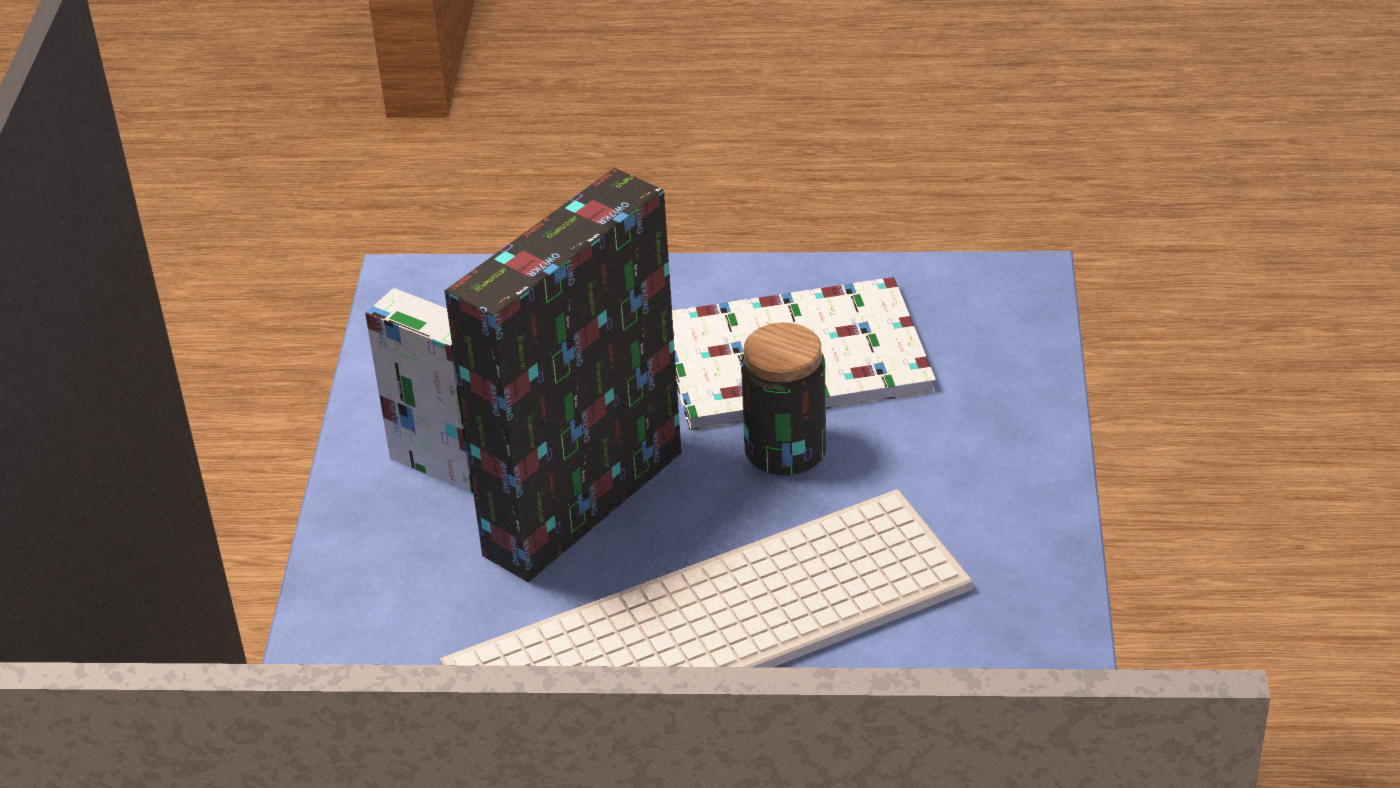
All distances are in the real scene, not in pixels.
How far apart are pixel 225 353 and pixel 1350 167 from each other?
183.2 centimetres

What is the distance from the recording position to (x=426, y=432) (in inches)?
85.80

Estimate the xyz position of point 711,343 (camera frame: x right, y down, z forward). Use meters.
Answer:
(0.011, -0.048, 2.318)

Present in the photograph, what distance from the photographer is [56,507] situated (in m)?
2.217

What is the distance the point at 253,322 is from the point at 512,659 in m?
1.904

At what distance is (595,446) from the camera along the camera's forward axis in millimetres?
2105

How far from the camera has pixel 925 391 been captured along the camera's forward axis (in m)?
2.273

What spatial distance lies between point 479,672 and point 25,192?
38.29 inches

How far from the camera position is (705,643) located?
6.632ft

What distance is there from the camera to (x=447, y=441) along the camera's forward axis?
216.9 centimetres

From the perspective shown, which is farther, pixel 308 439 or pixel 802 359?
pixel 308 439

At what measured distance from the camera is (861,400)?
226.6 centimetres

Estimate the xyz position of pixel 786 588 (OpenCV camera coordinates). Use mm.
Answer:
(73, 164, 2065)

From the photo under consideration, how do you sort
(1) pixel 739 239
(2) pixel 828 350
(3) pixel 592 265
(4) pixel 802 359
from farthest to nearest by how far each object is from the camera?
(1) pixel 739 239 → (2) pixel 828 350 → (4) pixel 802 359 → (3) pixel 592 265

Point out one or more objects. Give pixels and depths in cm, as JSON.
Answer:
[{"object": "jar", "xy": [784, 398], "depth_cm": 212.9}, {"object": "keyboard", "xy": [753, 599], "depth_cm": 206.1}]

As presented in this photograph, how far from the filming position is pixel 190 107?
4.278m

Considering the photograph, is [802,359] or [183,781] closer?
[183,781]

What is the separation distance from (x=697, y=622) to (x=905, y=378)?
36.1 centimetres
